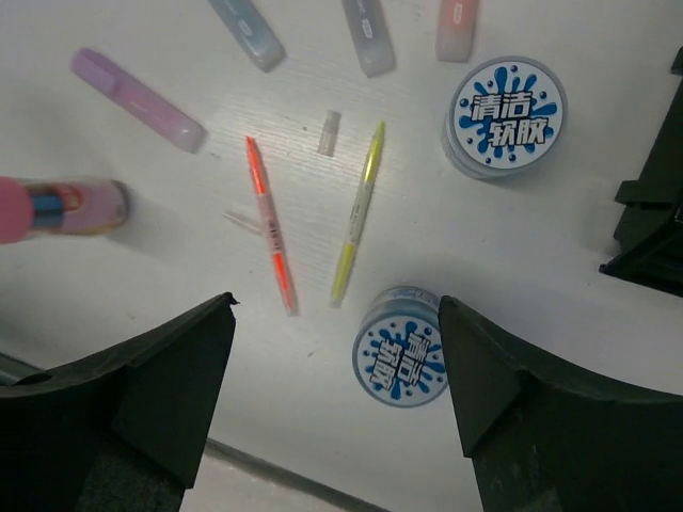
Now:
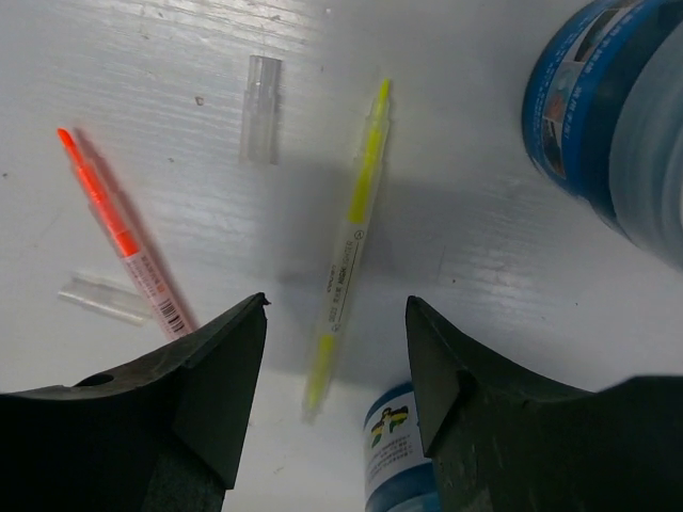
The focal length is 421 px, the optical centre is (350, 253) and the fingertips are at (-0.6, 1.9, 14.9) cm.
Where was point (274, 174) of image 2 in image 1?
[332, 159]
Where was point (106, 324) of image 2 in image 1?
[239, 234]
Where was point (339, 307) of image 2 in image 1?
[355, 226]
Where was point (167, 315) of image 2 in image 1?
[270, 227]
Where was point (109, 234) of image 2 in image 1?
[254, 181]
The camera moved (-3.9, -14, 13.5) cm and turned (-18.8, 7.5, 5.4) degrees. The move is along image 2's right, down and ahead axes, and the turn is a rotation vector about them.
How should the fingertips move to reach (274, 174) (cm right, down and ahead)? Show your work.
Match in image 1: (332, 159)
Lens distortion: small
Corrected for the turn = (332, 159) rotated by (18.8, -7.5, -5.4) degrees = (251, -2)
Disparity in y = -2 - 174 = -176 px
Pixels from centre = -2 - 253 = -255 px
Depth = (focal length * move down - pixels from centre * move ahead) / disparity = (421 * (-14) - (-255) * 13.5) / (-176) = (-5894 - (-3442.5)) / (-176) = -2451.5 / (-176) = 13.9 cm
Right of the camera = (x - centre x) * depth / focal length = (274 - 350) * 13.9 / 421 = -2.5 cm
Down from the camera = (y - centre y) * depth / focal length = (174 - 253) * 13.9 / 421 = -2.6 cm
From the fingertips = (right, down, depth) - fingertips = (-2.5, -2.6, 13.9) - (-0.6, 1.9, 14.9) = (-1.9, -4.5, -1.0) cm
Would the fingertips close on that exact spot? no
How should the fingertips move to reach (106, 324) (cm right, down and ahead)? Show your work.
Match in image 1: (239, 234)
Lens distortion: small
Corrected for the turn = (239, 234) rotated by (18.8, -7.5, -5.4) degrees = (158, 99)
Disparity in y = 99 - 324 = -225 px
Pixels from centre = 99 - 253 = -154 px
Depth = (focal length * move down - pixels from centre * move ahead) / disparity = (421 * (-14) - (-154) * 13.5) / (-225) = (-5894 - (-2079)) / (-225) = -3815 / (-225) = 17.0 cm
Right of the camera: about -10.1 cm
Down from the camera: about 2.9 cm
From the fingertips = (right, down, depth) - fingertips = (-10.1, 2.9, 17.0) - (-0.6, 1.9, 14.9) = (-9.5, 1.0, 2.1) cm
Would the fingertips close on that exact spot? no
